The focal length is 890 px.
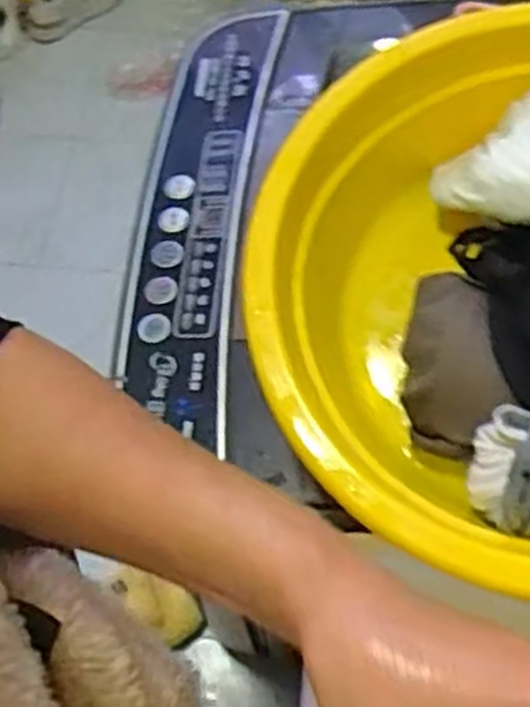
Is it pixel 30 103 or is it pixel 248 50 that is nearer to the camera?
pixel 248 50

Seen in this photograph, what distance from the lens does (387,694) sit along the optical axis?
289 mm

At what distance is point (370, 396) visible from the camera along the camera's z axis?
62.0cm

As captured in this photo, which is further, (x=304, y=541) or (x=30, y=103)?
(x=30, y=103)

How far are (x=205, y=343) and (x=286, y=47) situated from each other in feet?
0.950

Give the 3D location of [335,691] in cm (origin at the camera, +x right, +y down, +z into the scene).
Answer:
(2.2, 10.7, 29.5)

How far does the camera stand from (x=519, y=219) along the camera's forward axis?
0.569m

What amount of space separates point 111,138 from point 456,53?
1290 millimetres

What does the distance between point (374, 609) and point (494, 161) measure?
1.176ft

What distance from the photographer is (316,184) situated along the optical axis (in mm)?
581

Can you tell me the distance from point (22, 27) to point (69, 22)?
0.099 m

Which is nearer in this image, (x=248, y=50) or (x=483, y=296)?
(x=483, y=296)

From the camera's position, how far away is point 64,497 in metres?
0.357

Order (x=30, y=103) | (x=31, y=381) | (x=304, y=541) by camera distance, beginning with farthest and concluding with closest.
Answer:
(x=30, y=103) → (x=31, y=381) → (x=304, y=541)

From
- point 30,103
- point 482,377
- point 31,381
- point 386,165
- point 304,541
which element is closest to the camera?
point 304,541

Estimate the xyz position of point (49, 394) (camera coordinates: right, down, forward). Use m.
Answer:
(-0.088, 0.016, 0.365)

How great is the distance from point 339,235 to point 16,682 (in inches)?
14.85

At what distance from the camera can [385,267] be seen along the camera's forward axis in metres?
0.640

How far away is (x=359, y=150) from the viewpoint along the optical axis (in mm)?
597

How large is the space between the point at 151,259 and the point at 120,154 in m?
1.104

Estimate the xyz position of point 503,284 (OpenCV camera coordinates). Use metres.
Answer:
(0.144, -0.043, 0.534)

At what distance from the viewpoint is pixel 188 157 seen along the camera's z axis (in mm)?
746

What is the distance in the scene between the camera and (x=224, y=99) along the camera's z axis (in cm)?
76.7
